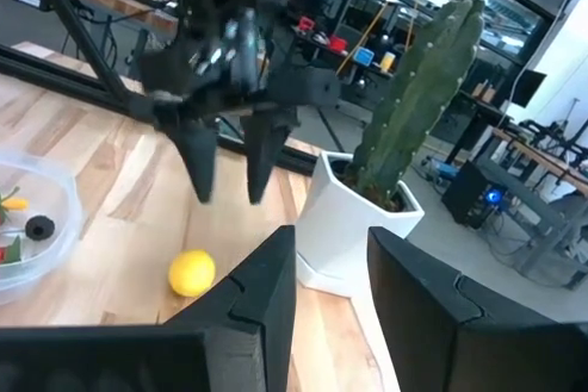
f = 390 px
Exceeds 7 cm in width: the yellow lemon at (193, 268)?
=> no
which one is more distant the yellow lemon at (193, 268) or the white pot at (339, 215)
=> the white pot
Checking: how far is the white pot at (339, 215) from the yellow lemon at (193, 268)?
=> roughly 16.6 cm
